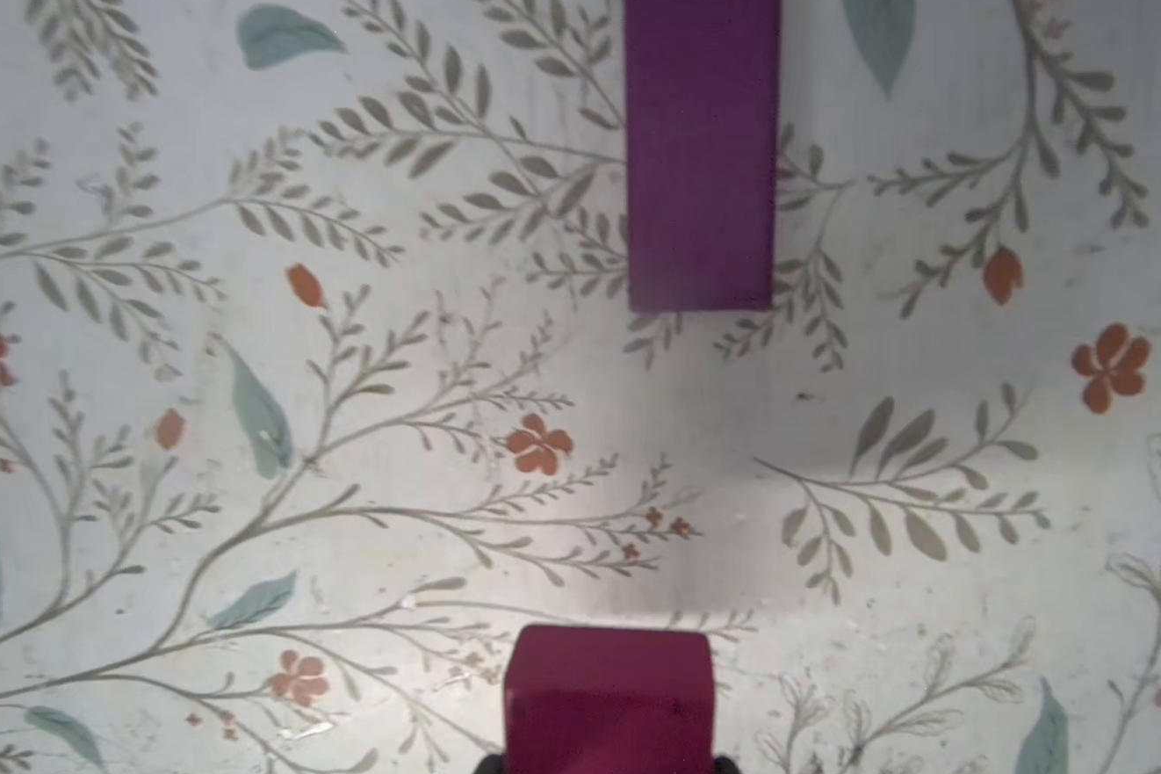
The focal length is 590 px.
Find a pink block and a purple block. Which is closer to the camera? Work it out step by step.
Pink block: pixel (608, 696), depth ≈ 8.1 cm
Purple block: pixel (700, 129), depth ≈ 11.2 cm
Comparison: 8.1 < 11.2
Closer to the camera: pink block
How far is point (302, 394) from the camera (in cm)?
14.4
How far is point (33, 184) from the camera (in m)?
0.14
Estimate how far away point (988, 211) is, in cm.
12.4
